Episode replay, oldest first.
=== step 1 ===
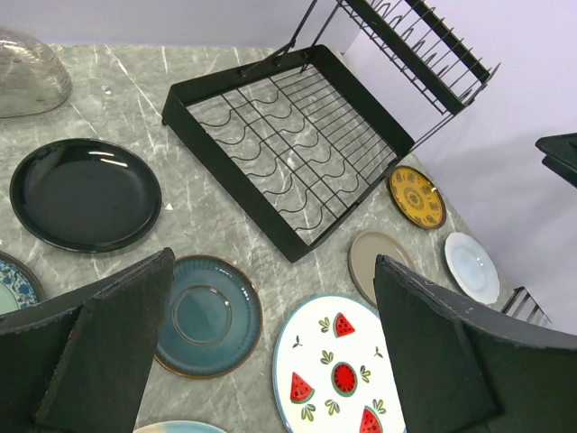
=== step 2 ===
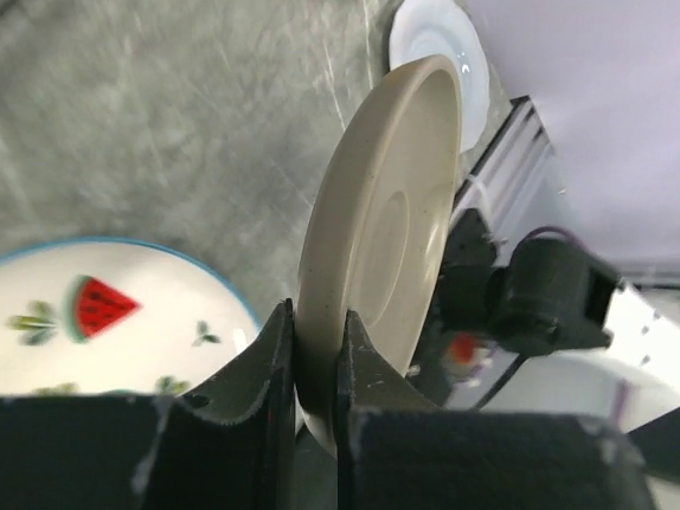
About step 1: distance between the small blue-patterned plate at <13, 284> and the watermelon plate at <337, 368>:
36.9 centimetres
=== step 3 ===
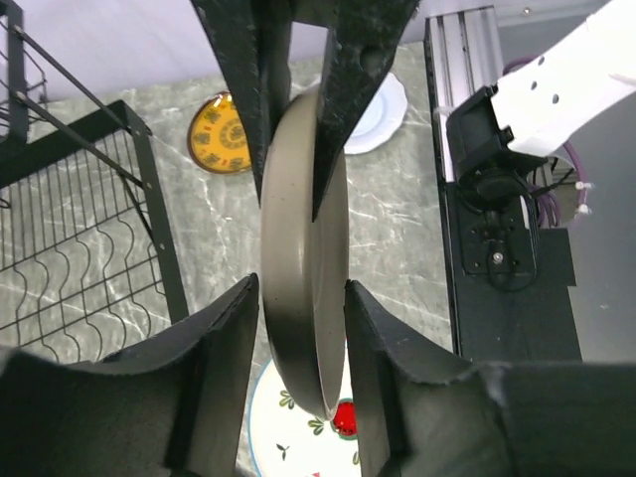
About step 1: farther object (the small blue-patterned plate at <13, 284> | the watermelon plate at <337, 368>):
the watermelon plate
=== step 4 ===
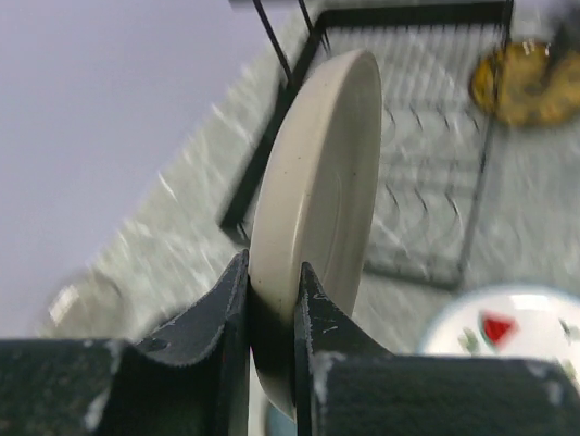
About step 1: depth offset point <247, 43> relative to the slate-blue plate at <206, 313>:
29.4 centimetres
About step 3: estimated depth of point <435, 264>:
45.5 centimetres
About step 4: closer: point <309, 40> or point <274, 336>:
point <274, 336>
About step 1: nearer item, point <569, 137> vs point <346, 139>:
point <569, 137>
